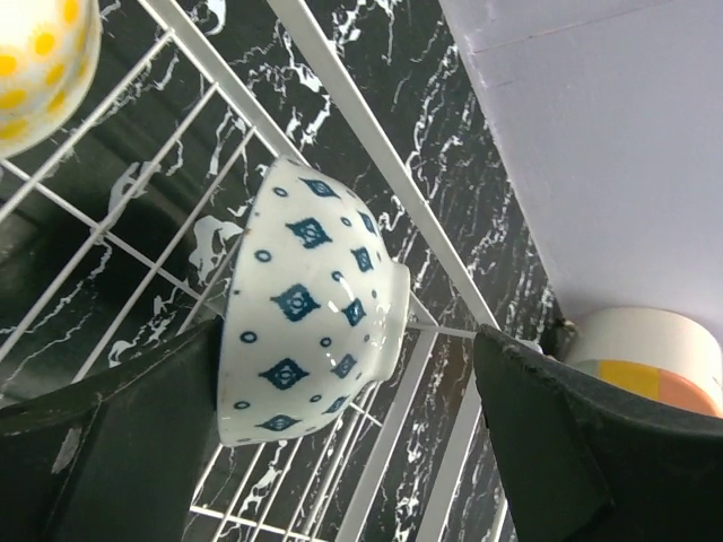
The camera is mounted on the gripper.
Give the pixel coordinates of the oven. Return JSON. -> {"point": null}
